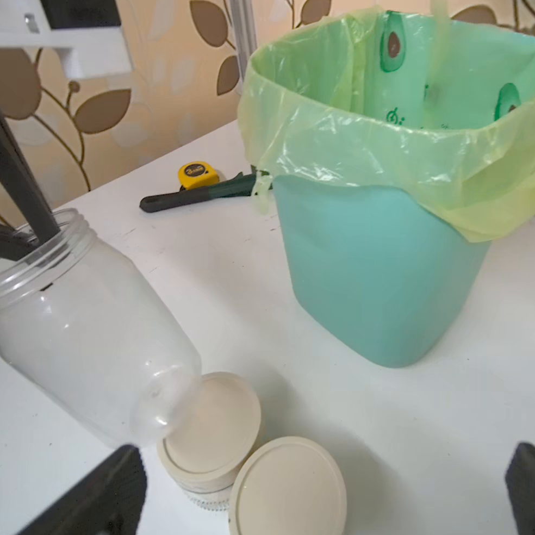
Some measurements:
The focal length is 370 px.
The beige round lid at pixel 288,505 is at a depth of 24.8 centimetres.
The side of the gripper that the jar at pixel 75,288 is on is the left.
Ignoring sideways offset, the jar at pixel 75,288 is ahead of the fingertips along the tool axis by 11.0 centimetres.
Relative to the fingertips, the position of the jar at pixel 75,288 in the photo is higher.
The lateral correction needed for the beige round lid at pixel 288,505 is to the left.
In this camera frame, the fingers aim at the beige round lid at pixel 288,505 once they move down.
